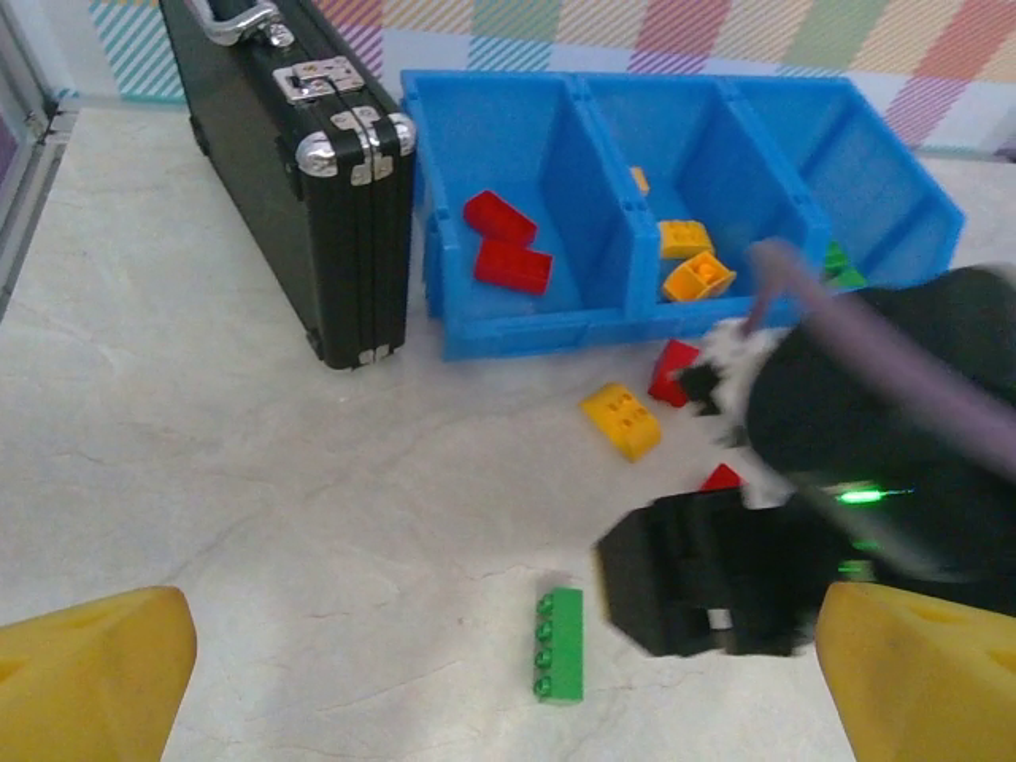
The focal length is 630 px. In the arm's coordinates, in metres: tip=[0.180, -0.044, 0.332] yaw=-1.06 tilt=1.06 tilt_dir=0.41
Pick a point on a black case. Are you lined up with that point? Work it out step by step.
Black case: at (308, 143)
Going straight down, the gripper lands at: (407, 754)
Offset right in the image ≈ -0.076 m
Offset up in the image ≈ 0.245 m
Image right, in the arm's axes = (cos(yaw), sin(yaw)) = (cos(-1.06), sin(-1.06)) = (0.489, -0.872)
Image up, in the arm's axes = (-sin(yaw), cos(yaw)) = (0.872, 0.489)
Move = offset right · image right + offset up · image up = -0.076 · (0.489, -0.872) + 0.245 · (0.872, 0.489) = (0.176, 0.186) m
Goal = tip + move = (0.180, -0.044) + (0.176, 0.186) = (0.356, 0.142) m
Distance to move = √(0.176² + 0.186²) = 0.256 m
Lined up (within 0.02 m)? 0.256 ≥ 0.02, so no
